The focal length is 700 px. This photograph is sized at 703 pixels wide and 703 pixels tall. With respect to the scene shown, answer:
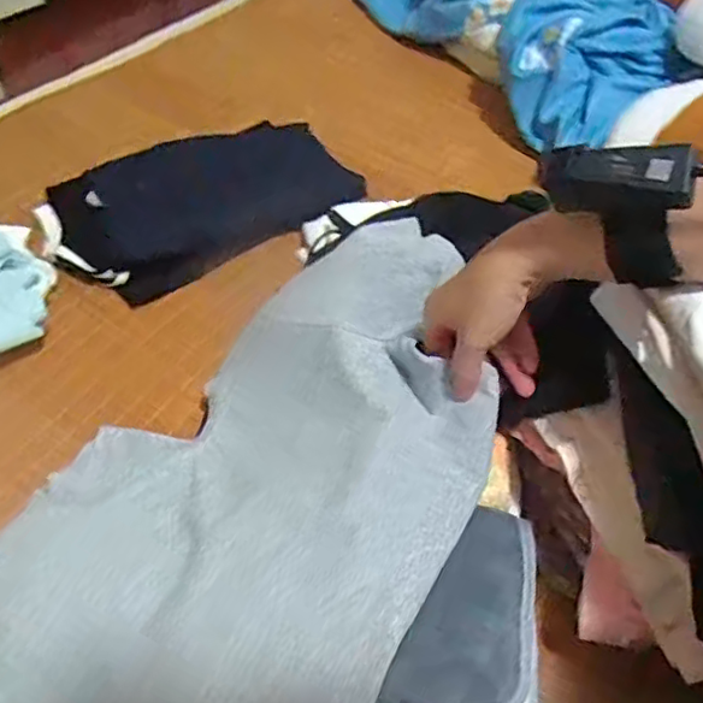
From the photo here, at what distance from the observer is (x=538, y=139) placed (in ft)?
2.961

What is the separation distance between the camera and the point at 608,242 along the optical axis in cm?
40.7

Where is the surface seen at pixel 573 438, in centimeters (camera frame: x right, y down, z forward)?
(16.1, 6.3, 51.0)

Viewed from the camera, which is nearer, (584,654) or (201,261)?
(584,654)

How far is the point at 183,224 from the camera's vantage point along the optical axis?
769mm

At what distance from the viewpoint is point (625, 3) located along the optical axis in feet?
2.890

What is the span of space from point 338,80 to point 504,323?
2.049ft

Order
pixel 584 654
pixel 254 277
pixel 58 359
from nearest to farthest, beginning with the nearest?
pixel 584 654, pixel 58 359, pixel 254 277

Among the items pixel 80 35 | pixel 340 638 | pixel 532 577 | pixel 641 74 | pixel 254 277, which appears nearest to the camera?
pixel 340 638

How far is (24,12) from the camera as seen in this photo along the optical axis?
1928 mm

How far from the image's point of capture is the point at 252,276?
29.93 inches

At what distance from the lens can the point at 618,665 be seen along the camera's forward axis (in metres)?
0.504

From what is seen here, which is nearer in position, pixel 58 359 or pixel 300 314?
pixel 300 314

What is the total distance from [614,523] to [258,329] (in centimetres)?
33.2

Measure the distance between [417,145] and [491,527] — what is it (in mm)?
580

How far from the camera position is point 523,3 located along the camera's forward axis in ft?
3.106

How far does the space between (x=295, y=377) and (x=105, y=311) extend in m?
0.271

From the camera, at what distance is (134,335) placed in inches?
28.21

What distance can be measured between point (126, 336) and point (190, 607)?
1.168 ft

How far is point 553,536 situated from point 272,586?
249mm

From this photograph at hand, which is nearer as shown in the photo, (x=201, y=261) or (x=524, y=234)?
(x=524, y=234)

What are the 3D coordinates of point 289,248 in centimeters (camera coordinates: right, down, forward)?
(-6.9, -11.4, 78.1)

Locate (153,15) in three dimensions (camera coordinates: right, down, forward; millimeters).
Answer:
(-571, -971, 2029)
